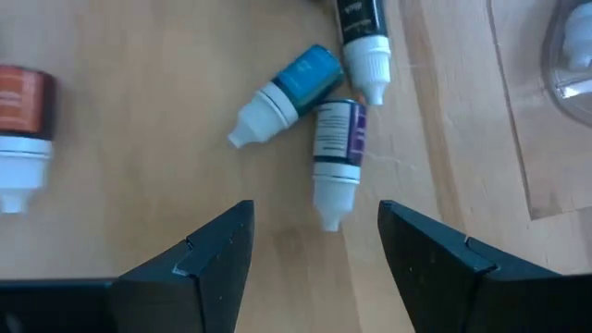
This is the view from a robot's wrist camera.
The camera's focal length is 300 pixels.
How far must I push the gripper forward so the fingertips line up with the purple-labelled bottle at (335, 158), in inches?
0.3 in
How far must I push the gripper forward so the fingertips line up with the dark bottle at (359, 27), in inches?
1.1 in
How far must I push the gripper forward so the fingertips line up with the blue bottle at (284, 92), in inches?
0.6 in
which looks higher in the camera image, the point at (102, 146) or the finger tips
the point at (102, 146)
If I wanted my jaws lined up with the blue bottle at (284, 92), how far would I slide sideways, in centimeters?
left by 1.4 cm
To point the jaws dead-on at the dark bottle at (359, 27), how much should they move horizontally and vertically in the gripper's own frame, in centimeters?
right by 1.3 cm, up by 6.5 cm
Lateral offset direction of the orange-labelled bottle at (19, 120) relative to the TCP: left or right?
left
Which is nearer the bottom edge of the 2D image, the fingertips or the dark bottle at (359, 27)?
the fingertips
